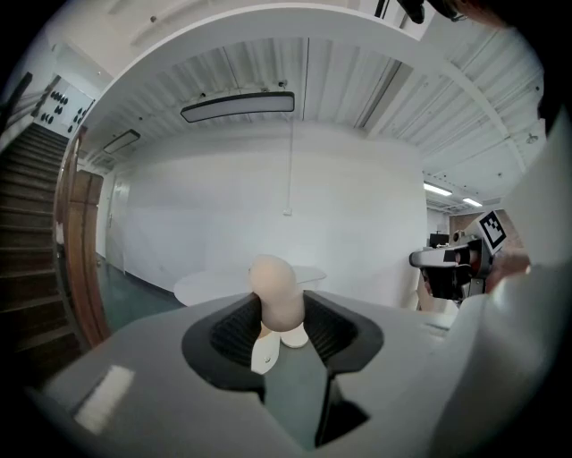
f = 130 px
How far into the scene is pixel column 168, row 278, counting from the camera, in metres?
1.545
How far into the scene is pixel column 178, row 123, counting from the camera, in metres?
1.463
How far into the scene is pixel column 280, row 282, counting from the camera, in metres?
0.097
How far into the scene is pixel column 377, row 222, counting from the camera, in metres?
1.475
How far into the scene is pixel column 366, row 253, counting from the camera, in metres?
1.461
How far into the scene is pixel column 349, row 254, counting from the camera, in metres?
1.468
